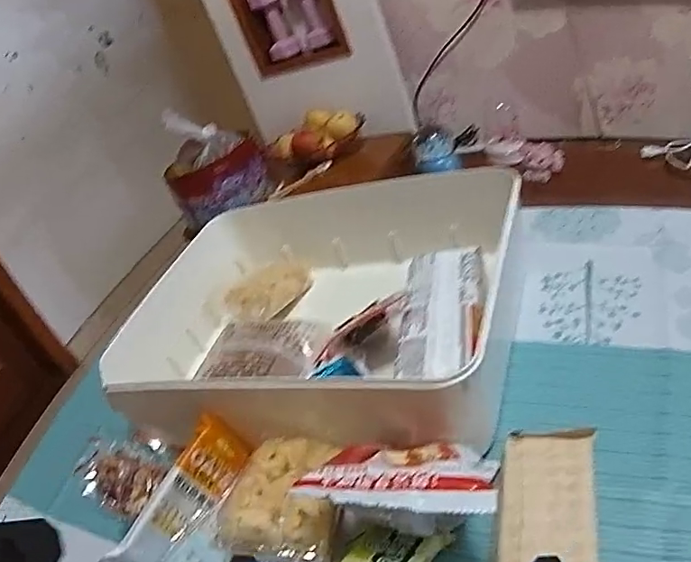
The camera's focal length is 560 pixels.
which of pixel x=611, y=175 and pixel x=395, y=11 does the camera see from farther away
Pixel x=395, y=11

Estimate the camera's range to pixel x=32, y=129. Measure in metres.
1.95 meters

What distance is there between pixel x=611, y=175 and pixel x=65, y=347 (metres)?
1.99 meters

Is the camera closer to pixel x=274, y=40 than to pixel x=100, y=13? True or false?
True

